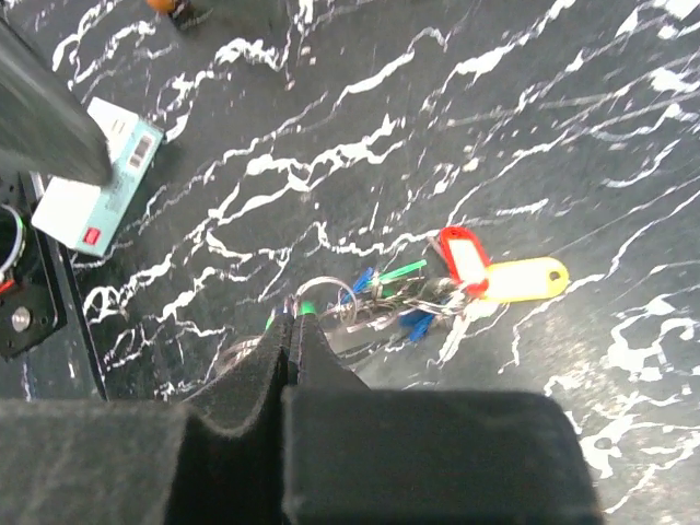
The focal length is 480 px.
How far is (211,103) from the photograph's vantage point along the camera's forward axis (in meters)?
0.368

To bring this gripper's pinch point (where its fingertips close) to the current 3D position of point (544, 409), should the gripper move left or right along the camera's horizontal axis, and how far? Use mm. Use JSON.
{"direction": "right", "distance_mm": 31}

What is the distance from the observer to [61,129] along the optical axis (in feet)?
0.253

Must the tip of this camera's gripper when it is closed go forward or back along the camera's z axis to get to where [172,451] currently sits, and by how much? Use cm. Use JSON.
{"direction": "back", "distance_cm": 11.6}

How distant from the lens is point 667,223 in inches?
10.03

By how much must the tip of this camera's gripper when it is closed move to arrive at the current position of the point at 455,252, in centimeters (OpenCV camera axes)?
(7.8, -2.5, 12.9)

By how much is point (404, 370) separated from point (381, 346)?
0.76 inches

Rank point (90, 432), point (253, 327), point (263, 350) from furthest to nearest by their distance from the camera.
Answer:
point (253, 327) → point (263, 350) → point (90, 432)

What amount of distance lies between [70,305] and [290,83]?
252mm

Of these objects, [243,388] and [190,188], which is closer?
[243,388]

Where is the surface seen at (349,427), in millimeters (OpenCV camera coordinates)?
(0, 11, 32)

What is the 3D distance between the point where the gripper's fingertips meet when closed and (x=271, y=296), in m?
0.171

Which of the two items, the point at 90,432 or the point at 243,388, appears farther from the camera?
the point at 243,388

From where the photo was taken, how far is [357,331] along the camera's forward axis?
289 mm

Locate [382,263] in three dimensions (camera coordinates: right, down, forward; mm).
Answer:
(20, 0, 297)

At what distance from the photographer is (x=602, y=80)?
28.0cm

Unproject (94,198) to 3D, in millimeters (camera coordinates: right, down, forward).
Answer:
(-193, -48, 345)

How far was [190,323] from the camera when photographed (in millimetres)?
331

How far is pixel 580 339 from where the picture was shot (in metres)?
0.255

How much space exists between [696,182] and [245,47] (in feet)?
1.023

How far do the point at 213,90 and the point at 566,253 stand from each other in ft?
0.922

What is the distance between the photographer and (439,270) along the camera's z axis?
28.4cm

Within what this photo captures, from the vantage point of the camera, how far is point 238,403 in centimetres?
7.5

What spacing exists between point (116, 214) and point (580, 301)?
0.330m

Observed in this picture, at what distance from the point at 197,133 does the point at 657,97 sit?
0.304 m

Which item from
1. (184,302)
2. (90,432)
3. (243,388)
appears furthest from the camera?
(184,302)
